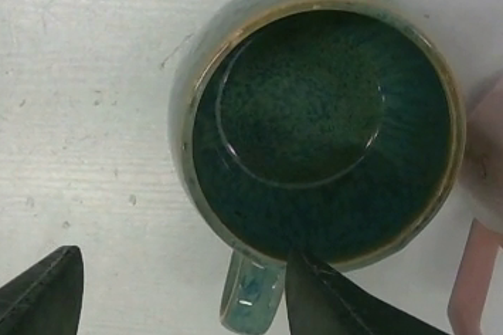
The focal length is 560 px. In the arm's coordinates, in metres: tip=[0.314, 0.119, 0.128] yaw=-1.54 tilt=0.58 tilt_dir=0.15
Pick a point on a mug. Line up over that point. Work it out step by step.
Mug: at (318, 112)
Where the gripper would land: (198, 209)
Gap right in the picture ≈ 0.047 m
Gap up in the picture ≈ 0.022 m
Picture right, in the arm's axes = (cos(yaw), sin(yaw)) = (cos(-1.54), sin(-1.54)) = (0.031, -1.000)
Picture up, in the arm's axes = (-sin(yaw), cos(yaw)) = (1.000, 0.031)
Move = gap right * picture right + gap up * picture up = 0.047 * (0.031, -1.000) + 0.022 * (1.000, 0.031) = (0.023, -0.046) m
Target = tip + move = (0.314, 0.119) + (0.023, -0.046) = (0.337, 0.073) m
Length of the move = sqrt(0.023^2 + (-0.046)^2) = 0.051 m
Lined up before moving (within 0.02 m)? 0.051 >= 0.02, so no
